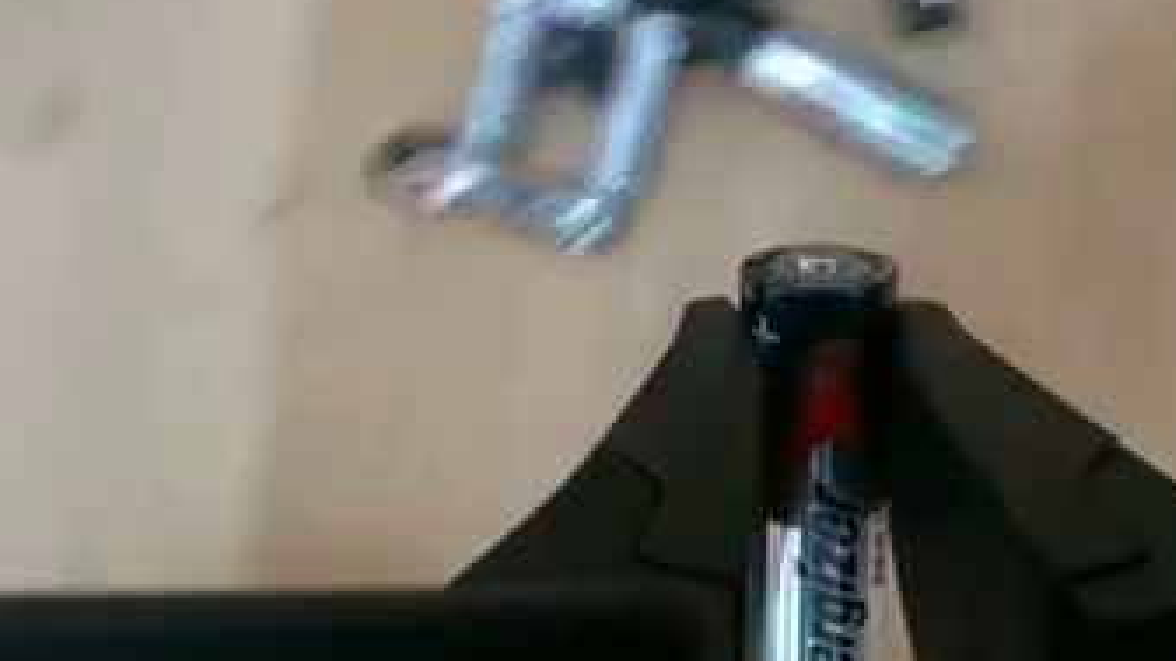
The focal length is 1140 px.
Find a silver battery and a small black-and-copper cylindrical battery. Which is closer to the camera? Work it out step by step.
Silver battery: at (799, 68), depth ≈ 19.1 cm
Small black-and-copper cylindrical battery: at (813, 285), depth ≈ 10.2 cm
Comparison: 10.2 < 19.1
Closer: small black-and-copper cylindrical battery
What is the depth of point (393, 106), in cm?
21.1
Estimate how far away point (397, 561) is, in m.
0.205
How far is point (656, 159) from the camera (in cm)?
20.3
